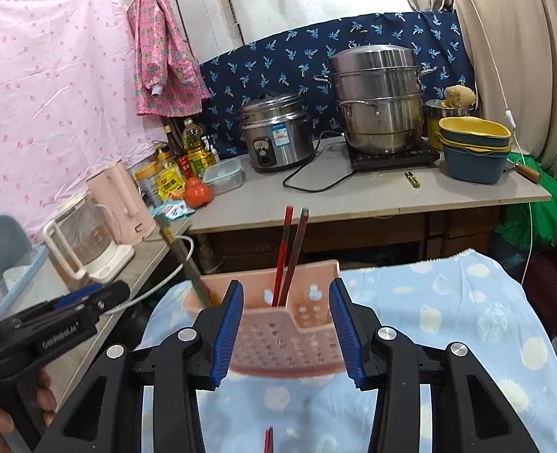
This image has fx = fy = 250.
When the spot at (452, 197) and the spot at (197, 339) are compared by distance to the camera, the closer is the spot at (197, 339).
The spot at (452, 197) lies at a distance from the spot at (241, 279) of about 21 in.
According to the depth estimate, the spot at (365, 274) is 17 in from the camera.
